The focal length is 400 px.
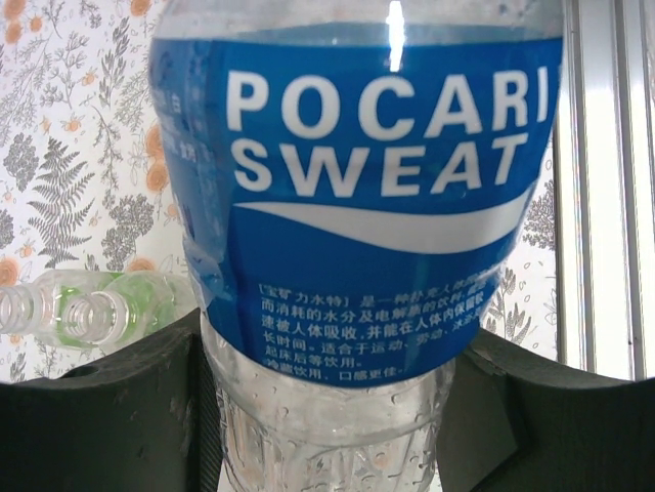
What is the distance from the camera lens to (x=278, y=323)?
64 mm

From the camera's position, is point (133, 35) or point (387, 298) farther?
point (133, 35)

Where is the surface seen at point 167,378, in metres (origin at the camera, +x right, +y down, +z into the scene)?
(-0.032, 0.027, 0.080)

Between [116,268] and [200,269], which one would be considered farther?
[116,268]

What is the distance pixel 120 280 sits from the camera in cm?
26.2

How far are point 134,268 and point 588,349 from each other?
41.0 cm

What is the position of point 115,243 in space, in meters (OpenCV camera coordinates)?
(-0.222, -0.004, 0.424)

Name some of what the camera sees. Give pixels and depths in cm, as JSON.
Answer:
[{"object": "blue-label bottle", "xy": [358, 226], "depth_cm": 5.6}]

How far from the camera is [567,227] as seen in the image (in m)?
0.300

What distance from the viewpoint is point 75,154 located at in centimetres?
45.9

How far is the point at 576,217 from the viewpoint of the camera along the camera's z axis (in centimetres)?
29.9

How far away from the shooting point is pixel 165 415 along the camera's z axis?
0.261 feet

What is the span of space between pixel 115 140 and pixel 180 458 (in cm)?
44.1

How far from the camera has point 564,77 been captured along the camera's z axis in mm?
314

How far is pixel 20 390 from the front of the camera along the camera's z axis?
4.3cm

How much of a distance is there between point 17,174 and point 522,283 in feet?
1.854

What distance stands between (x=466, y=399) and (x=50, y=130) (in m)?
0.556
